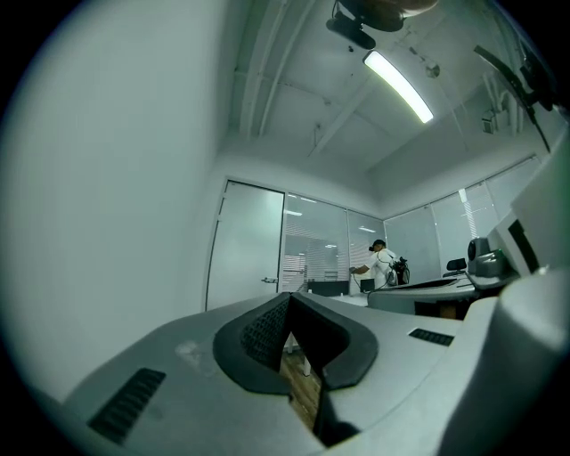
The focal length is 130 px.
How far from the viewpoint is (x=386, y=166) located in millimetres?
2722

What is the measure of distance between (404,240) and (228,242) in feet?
10.926

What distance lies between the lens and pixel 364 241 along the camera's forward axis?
8.088 feet

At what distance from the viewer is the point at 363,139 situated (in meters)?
2.254

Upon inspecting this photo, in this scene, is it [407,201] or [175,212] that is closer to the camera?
[175,212]

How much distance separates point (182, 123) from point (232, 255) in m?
1.445

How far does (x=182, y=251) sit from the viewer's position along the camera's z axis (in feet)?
3.900

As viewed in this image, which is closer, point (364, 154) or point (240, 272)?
point (240, 272)

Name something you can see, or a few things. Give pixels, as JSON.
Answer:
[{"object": "frosted glass door", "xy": [244, 247]}]

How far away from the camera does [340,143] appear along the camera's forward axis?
2438mm

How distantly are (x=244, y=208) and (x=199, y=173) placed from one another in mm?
722

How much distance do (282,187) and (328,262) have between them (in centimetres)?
138.5

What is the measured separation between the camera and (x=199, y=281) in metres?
1.355

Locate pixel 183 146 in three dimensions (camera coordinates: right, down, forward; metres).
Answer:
(-0.856, -0.671, 0.852)

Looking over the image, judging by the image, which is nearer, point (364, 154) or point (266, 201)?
point (266, 201)

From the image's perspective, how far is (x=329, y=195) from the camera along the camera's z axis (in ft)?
7.833

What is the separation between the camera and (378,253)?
5.256 feet

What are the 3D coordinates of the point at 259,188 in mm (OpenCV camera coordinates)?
(-414, -582, 1935)
